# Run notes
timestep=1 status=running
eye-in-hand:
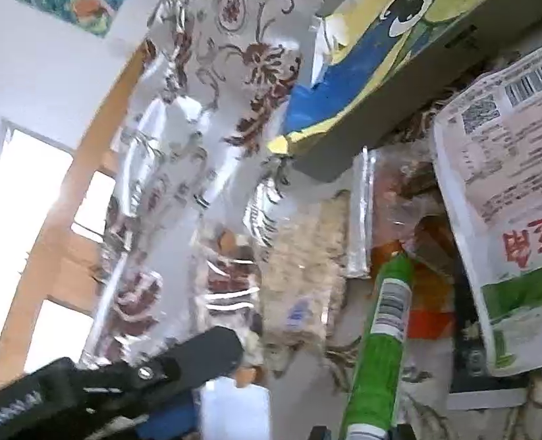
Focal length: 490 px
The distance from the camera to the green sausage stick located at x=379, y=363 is 5.3 inches.
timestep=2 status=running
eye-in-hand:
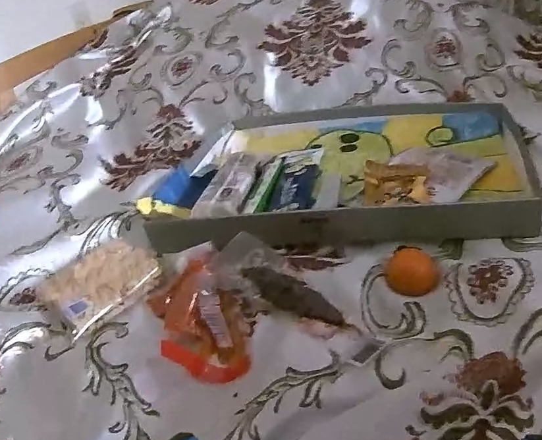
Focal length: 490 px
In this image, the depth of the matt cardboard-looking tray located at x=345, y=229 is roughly 15.4 inches.
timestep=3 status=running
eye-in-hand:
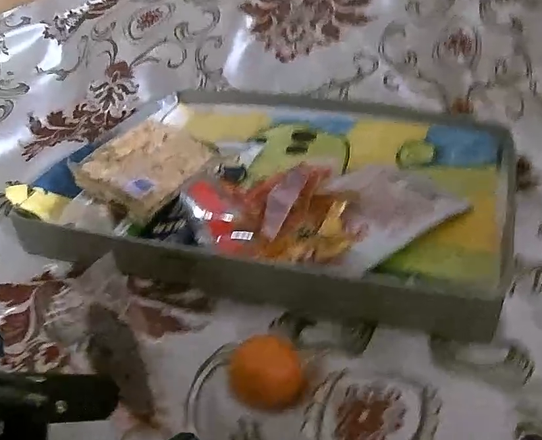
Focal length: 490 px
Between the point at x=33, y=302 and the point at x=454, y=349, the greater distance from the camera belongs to the point at x=33, y=302.
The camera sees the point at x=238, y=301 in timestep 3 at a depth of 11.4 inches.
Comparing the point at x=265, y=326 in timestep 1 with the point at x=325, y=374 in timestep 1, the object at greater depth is the point at x=265, y=326 in timestep 1.
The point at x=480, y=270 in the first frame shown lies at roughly 7.4 inches from the camera.
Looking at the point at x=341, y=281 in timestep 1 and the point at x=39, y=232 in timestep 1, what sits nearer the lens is the point at x=341, y=281 in timestep 1.
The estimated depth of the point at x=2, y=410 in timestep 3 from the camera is 5.2 inches.
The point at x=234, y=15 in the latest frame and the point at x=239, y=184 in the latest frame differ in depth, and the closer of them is the point at x=239, y=184 in the latest frame.
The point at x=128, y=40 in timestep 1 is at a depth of 50.1 inches.
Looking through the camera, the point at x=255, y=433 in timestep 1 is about 7.4 inches away.
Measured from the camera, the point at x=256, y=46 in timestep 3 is 21.5 inches away.
